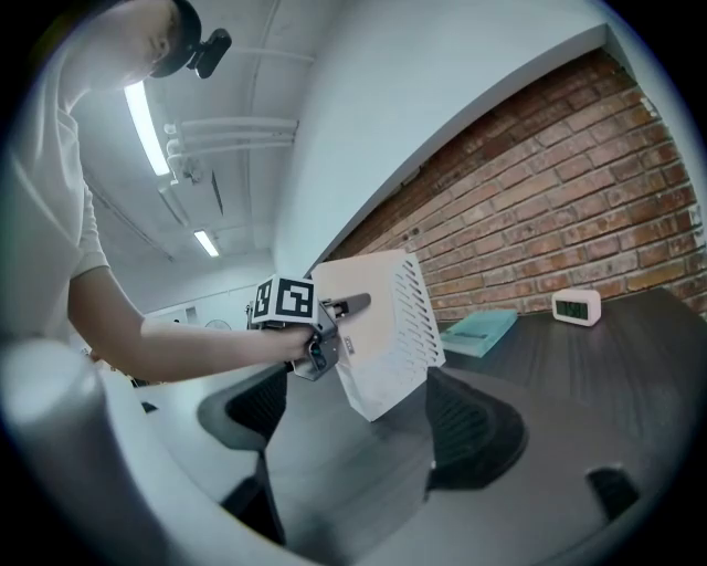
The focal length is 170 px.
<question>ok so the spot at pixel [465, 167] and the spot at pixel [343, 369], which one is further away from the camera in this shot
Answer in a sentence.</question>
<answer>The spot at pixel [465, 167] sits farther back.</answer>
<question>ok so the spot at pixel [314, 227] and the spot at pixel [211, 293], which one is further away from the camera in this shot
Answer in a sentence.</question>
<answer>The spot at pixel [211, 293] sits farther back.</answer>
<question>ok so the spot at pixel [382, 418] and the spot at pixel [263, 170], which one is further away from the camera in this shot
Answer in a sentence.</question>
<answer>The spot at pixel [263, 170] sits farther back.</answer>
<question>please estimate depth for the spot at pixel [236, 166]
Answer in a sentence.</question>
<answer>It's 186 centimetres away.</answer>
